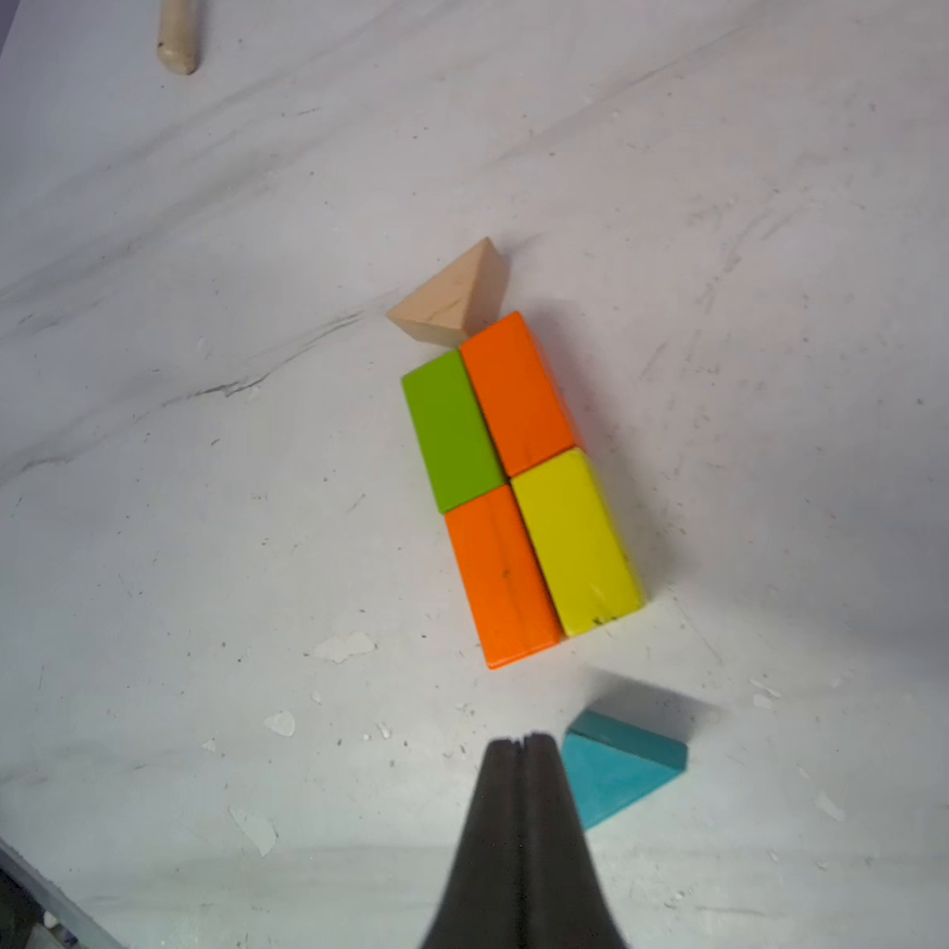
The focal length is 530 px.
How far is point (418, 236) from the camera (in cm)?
28.1
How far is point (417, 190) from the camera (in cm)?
28.7
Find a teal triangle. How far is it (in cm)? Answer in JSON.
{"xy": [622, 762], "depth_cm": 18.2}
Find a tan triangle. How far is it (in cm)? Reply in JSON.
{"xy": [459, 298], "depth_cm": 23.2}
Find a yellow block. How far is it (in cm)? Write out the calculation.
Position in the image: (591, 578)
Endpoints: (537, 556), (614, 525)
Size in the image = √((614 - 537)² + (556 - 525)²) = 83 px
Physical size ≈ 3.1 cm
Distance = focal length × physical size / size in the image = 530 × 3.1 / 83 = 19.8 cm
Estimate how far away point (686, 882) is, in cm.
19.3
